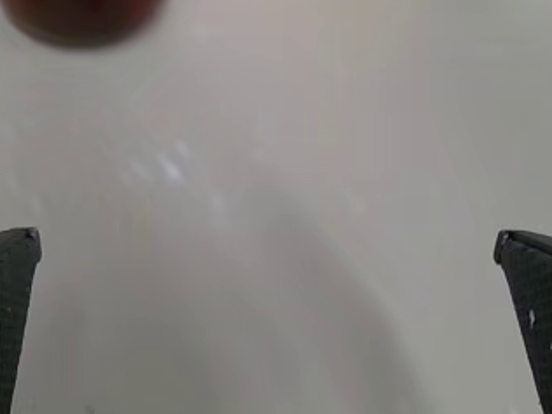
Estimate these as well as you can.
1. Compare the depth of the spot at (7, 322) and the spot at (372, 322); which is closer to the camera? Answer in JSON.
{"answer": "spot at (7, 322)"}
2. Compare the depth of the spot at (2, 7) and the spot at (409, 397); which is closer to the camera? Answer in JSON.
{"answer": "spot at (409, 397)"}
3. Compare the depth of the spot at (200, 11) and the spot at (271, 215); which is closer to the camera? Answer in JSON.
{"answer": "spot at (271, 215)"}
